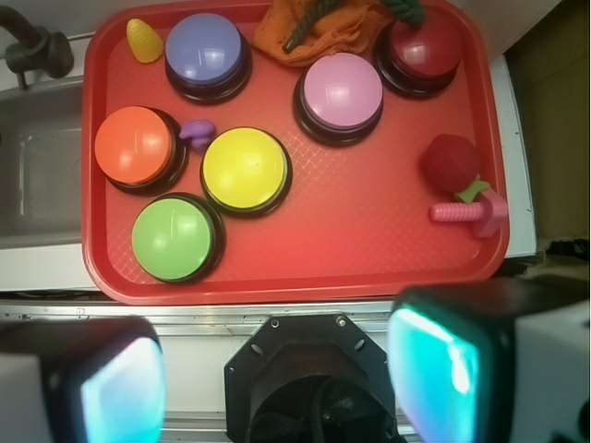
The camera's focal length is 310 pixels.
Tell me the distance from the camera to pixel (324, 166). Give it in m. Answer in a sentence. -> Looking through the camera, pixel (324, 166) is about 0.312 metres away.
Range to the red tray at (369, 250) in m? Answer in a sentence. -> Looking through the camera, the red tray at (369, 250) is about 0.306 metres away.
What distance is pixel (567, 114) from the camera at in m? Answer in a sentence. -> Pixel (567, 114) sits 0.266 metres from the camera.
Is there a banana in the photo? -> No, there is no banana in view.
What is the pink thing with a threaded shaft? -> A toy bolt
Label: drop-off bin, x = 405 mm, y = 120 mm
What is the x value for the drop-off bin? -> The x value for the drop-off bin is 405 mm.
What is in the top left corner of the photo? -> It is a dark metal faucet.
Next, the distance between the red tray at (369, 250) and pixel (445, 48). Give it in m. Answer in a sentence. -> Taking depth into account, the red tray at (369, 250) and pixel (445, 48) are 0.209 metres apart.
